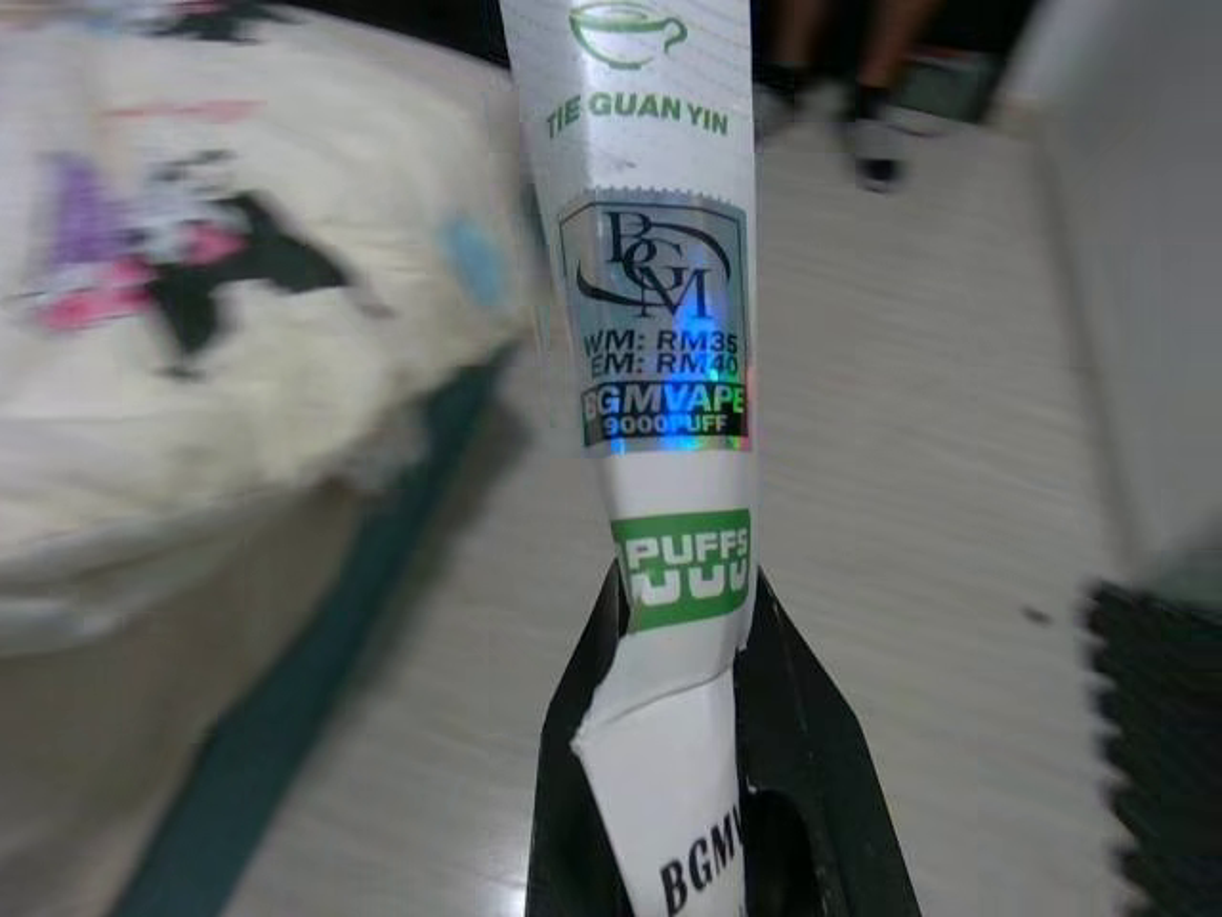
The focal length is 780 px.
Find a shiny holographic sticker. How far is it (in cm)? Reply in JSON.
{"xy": [655, 266], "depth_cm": 7.2}
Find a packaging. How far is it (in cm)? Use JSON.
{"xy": [634, 90], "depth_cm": 7.4}
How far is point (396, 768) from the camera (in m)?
0.843
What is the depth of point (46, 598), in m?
0.350
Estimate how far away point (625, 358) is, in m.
0.071
